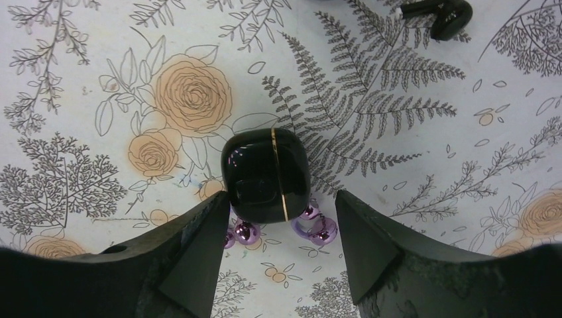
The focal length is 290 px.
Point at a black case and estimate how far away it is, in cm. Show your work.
Pixel: (267, 173)
Edge pixels: (258, 129), (274, 222)
Size in the image = √((274 - 258)² + (222 - 129)²) = 94 px
Real size ≈ 5.0 cm
Distance from the camera = focal length × real size / size in the image = 290 × 5.0 / 94 = 15.4 cm
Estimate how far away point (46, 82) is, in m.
0.140
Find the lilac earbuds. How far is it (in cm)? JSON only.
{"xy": [246, 232], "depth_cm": 17.3}
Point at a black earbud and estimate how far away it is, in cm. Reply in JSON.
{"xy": [445, 14], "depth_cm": 12.9}
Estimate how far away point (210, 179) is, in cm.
16.7
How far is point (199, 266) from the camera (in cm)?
9.8
